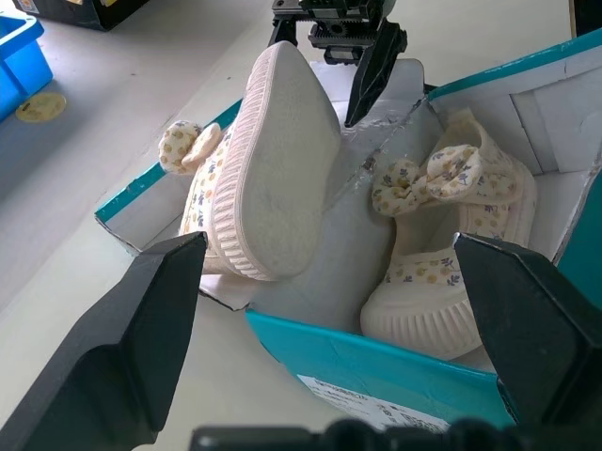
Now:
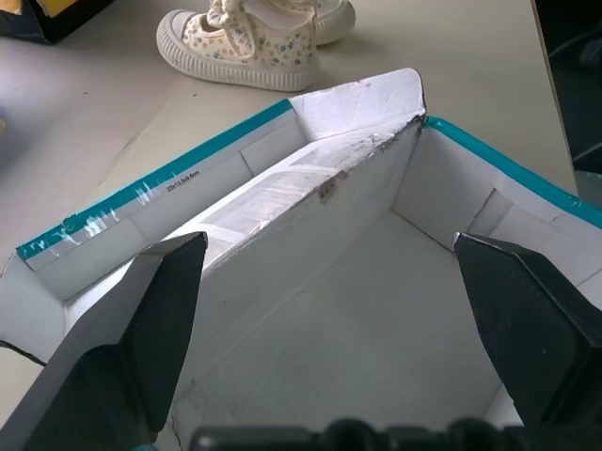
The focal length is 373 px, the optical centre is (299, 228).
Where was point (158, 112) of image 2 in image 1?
[197, 91]
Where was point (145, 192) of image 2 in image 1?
moved
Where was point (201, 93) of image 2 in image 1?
[236, 74]
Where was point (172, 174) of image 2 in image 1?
moved
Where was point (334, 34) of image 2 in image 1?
hidden
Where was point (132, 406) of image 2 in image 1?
on the gripper
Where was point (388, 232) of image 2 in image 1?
hidden
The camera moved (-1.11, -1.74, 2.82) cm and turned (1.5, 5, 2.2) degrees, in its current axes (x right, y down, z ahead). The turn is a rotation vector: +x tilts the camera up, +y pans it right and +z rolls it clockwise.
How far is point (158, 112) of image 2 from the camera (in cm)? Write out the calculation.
In image 1: (197, 91)
Lens distortion: small
Corrected for the turn = (197, 91) rotated by (-1.5, -5, -2.2) degrees = (157, 103)
Shift in y = 103 - 112 = -9 px, too small to triangulate
Depth by eye ~ 32.1 cm
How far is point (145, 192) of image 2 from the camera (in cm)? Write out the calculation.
In image 1: it moved, so can't triangulate
Depth by eye ~ 19.5 cm
